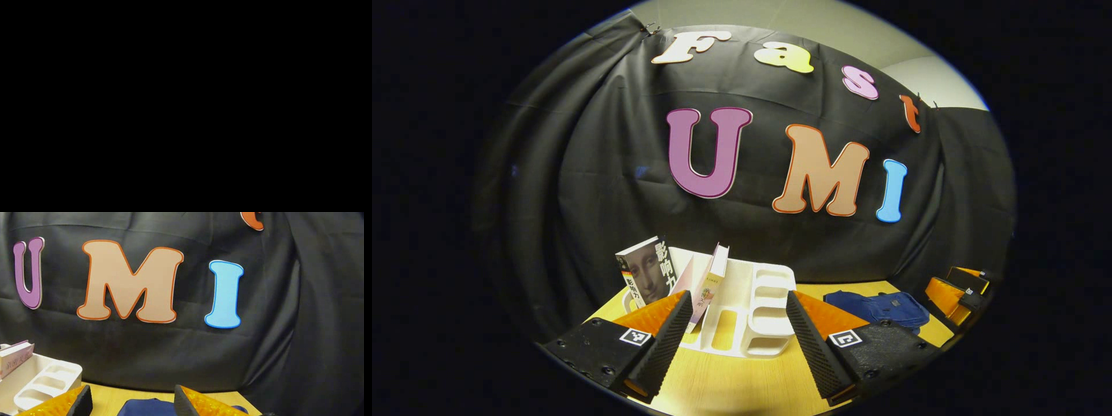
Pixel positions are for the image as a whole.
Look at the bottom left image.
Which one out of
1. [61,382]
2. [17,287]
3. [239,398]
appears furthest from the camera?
[239,398]

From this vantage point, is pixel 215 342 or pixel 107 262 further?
pixel 215 342

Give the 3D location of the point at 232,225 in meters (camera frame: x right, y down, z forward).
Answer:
(0.269, -0.459, 0.682)

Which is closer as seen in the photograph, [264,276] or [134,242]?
[134,242]

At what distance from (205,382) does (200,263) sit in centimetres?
57.2

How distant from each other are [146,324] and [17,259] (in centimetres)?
64.4

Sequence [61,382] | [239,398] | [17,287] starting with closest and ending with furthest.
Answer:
[61,382]
[17,287]
[239,398]

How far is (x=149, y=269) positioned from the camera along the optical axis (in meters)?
0.571

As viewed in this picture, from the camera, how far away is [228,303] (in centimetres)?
68.8

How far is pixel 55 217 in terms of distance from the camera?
456mm

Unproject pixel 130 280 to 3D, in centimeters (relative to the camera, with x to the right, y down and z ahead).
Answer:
(-17.5, -13.2, 55.5)

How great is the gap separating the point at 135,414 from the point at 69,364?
9.81 inches

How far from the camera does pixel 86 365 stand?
578 millimetres

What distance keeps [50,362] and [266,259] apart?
3.258ft

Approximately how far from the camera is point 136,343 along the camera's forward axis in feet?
2.021

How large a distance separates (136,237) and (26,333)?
64.4cm

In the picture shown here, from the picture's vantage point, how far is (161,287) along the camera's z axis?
1.974 ft

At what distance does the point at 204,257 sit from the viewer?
2.123 feet

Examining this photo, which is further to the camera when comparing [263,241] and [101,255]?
[263,241]

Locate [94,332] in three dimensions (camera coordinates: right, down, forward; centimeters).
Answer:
(-32.2, 8.1, 56.8)

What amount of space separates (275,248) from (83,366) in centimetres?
112.9

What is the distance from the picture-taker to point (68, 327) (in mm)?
537

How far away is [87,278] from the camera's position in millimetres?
530
